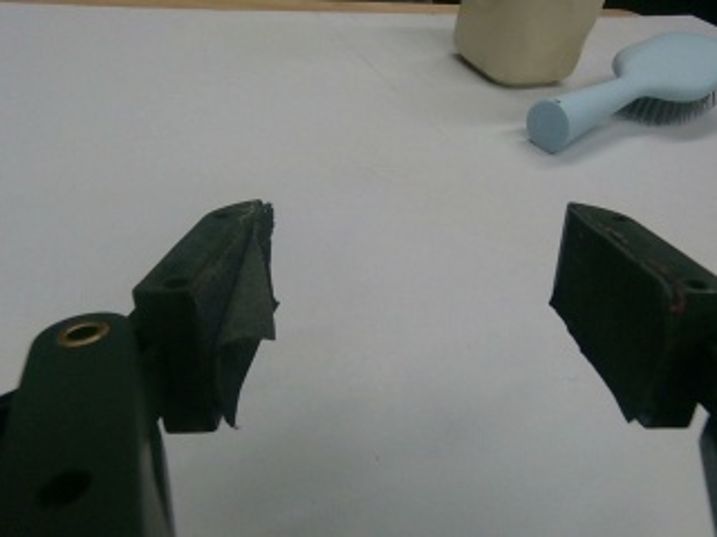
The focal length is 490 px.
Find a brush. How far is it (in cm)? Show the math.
Pixel: (675, 68)
Endpoints: (624, 50), (641, 122)
Apparent span = sqrt((641 - 624)^2 + (122 - 50)^2) = 74 px
Physical span ≈ 5.3 cm
Distance = focal length * physical span / apparent span = 490 * 5.3 / 74 = 35.1 cm
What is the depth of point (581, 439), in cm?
15.1
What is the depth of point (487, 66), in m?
0.354
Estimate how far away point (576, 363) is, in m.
0.174
